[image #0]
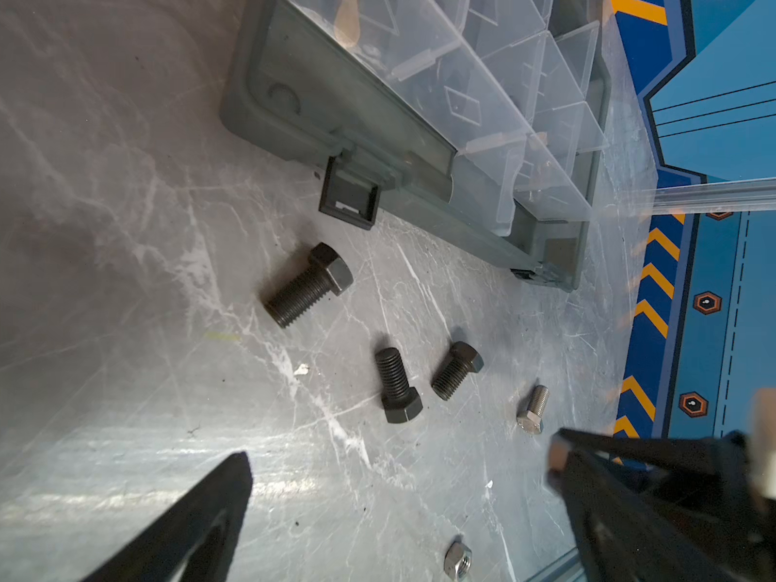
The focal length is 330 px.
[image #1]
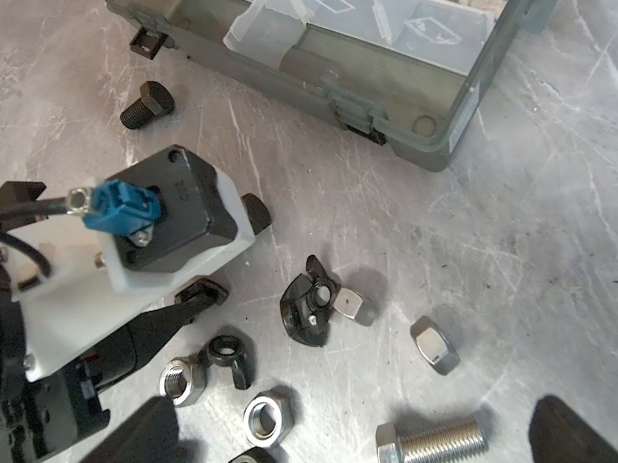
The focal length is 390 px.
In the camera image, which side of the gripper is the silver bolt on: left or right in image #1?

right

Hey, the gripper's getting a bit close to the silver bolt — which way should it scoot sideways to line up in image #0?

right

